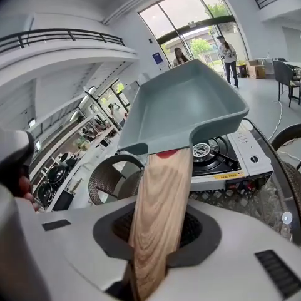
The stove near (235, 157) is at a depth of 22 cm.
In the depth comparison of the spot at pixel (149, 64) and the spot at pixel (85, 78), the closer one is the spot at pixel (85, 78).
From the stove near (235, 157) to the spot at pixel (92, 125) it is 260 cm.
From the lens, the spot at pixel (216, 148) is about 30 cm away.
A string stretched from the spot at pixel (103, 181) to the spot at pixel (196, 165) would measure 88 cm.
Between the spot at pixel (152, 68) and the spot at pixel (103, 181), the greater distance from the camera belongs to the spot at pixel (152, 68).
